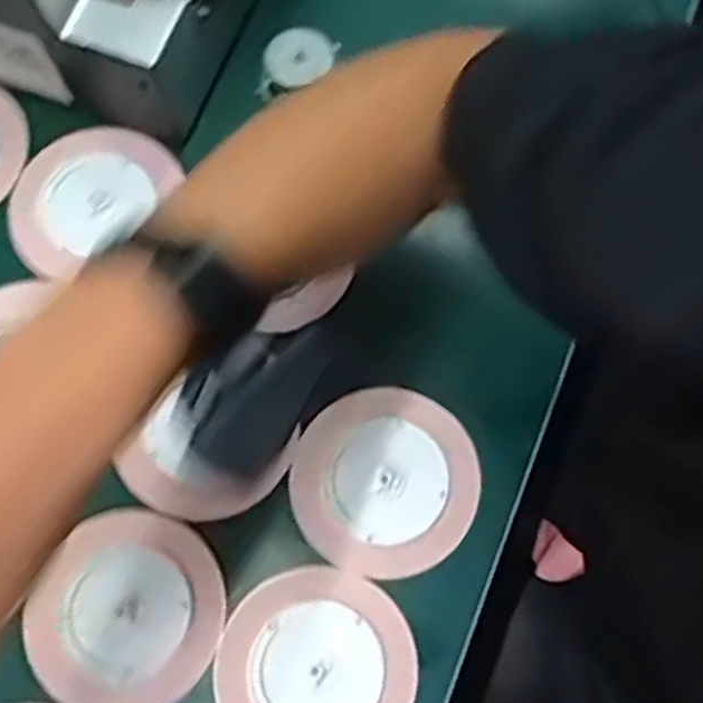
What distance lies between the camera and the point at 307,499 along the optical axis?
1.528 ft

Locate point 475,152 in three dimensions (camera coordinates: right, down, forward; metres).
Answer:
(0.046, -0.074, 0.318)

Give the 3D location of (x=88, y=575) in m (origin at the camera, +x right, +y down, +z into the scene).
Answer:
(-0.138, 0.118, 0.458)

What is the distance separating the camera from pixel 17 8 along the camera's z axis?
45.2 cm

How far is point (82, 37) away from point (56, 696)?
339 mm

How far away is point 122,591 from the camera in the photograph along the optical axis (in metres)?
0.453

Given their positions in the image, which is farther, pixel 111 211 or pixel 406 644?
pixel 111 211

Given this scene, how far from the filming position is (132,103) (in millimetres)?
498

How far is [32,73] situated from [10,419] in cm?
32.0

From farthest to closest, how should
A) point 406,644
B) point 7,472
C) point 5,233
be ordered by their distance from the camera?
point 5,233, point 406,644, point 7,472

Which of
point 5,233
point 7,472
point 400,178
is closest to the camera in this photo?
point 7,472

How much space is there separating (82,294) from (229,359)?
57 millimetres

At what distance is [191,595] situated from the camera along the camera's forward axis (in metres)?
0.450

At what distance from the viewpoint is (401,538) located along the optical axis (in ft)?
1.495

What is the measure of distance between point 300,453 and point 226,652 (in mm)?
110

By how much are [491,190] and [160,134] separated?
0.271 metres

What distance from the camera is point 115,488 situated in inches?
18.42

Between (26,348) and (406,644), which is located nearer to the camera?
(26,348)

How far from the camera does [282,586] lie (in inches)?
17.71

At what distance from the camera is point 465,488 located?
0.462m

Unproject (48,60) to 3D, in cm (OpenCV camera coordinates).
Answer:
(-16.9, -16.2, 49.3)

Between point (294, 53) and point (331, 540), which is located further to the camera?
point (294, 53)

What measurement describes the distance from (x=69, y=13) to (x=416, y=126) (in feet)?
0.748
